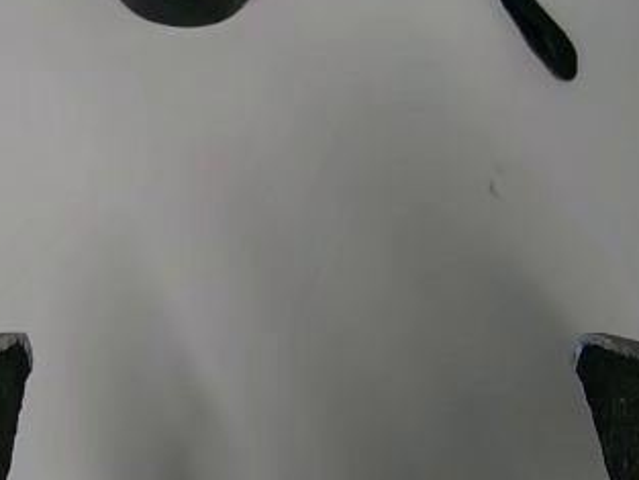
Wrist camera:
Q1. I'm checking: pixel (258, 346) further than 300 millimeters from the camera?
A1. no

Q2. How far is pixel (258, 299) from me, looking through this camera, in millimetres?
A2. Approximately 171 millimeters.

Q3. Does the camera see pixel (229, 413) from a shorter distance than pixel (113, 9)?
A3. yes

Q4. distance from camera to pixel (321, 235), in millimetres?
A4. Around 178 millimeters.

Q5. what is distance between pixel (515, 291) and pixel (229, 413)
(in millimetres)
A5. approx 66 millimeters

